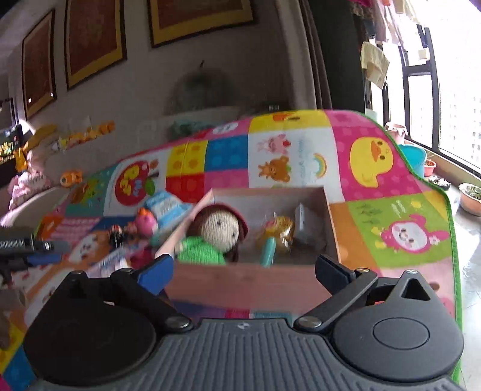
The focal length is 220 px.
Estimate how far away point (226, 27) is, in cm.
104.7
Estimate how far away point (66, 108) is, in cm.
137.3
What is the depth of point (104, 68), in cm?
121.2
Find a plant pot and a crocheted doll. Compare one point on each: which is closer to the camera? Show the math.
Plant pot: at (430, 167), depth: about 166.9 cm
Crocheted doll: at (216, 232), depth: about 28.6 cm
Depths: 28.6 < 166.9
Closer to the camera: crocheted doll
